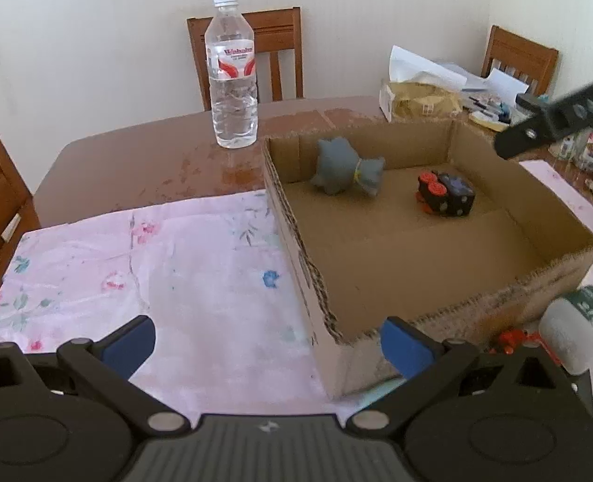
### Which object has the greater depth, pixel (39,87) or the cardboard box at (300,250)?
Pixel (39,87)

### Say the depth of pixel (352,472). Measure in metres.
About 0.047 metres

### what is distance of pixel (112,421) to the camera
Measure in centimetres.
About 5.3 centimetres

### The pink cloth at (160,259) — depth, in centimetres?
About 31.0 centimetres

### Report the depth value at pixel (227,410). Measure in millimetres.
About 207 millimetres

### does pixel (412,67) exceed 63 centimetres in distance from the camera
No

